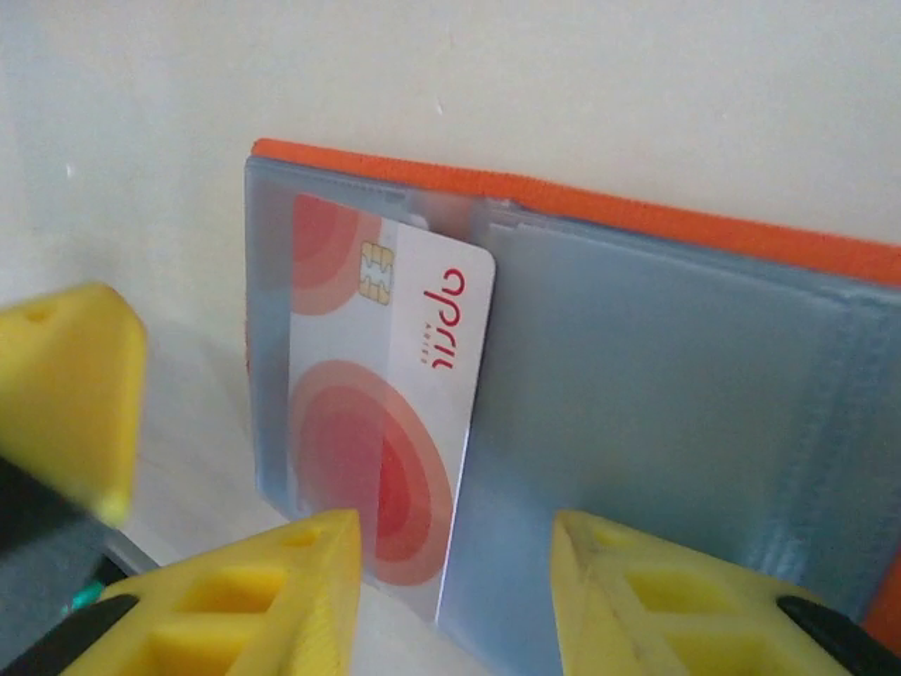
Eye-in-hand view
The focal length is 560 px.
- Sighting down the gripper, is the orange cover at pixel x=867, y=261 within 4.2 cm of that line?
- No
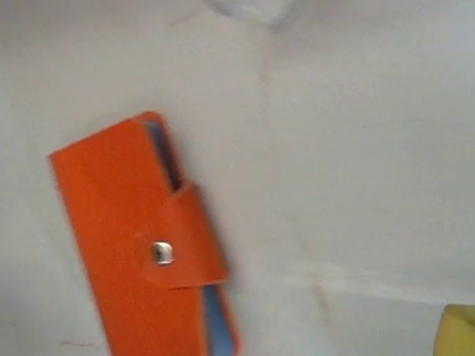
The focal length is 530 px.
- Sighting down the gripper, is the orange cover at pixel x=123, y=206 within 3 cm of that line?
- No
